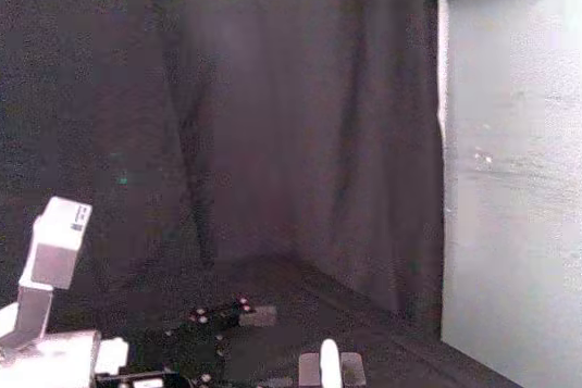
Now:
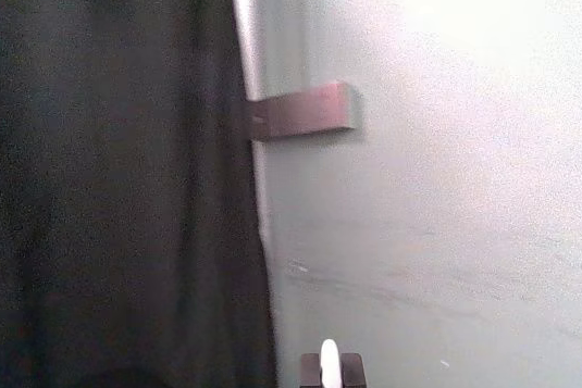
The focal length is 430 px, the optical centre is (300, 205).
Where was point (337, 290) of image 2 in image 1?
[536, 187]
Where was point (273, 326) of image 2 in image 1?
[442, 226]
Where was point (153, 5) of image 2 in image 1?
out of view
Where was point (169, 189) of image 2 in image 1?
[331, 59]
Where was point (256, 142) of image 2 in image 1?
out of view
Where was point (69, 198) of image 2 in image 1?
[226, 66]
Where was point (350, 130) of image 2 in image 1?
out of view
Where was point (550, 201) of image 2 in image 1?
out of view
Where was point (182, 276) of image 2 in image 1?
[342, 162]
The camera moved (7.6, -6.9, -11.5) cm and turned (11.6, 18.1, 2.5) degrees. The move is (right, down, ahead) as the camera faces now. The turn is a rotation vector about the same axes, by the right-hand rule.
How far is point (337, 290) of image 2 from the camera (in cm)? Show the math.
Same point in image 1: (536, 187)
Lens distortion: small
Without the rotation = (536, 187) rotated by (-11.6, -18.1, -2.5) degrees = (383, 266)
Parallax in x = 383 - 337 = 46 px
Pixels from centre = 383 - 300 = 83 px
Depth = (focal length · move right - pixels from centre · move ahead) / parallax = (430 · 7.6 - 83 · (-11.5)) / 46 = (3268 - (-954.5)) / 46 = 4222.5 / 46 = 91.8 cm
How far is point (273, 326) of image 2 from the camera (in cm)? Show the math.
Same point in image 1: (442, 226)
Lens distortion: small
Without the rotation = (442, 226) rotated by (-11.6, -18.1, -2.5) degrees = (306, 309)
Parallax in x = 306 - 273 = 33 px
Pixels from centre = 306 - 300 = 6 px
Depth = (focal length · move right - pixels from centre · move ahead) / parallax = (430 · 7.6 - 6 · (-11.5)) / 33 = (3268 - (-69)) / 33 = 3337 / 33 = 101.1 cm
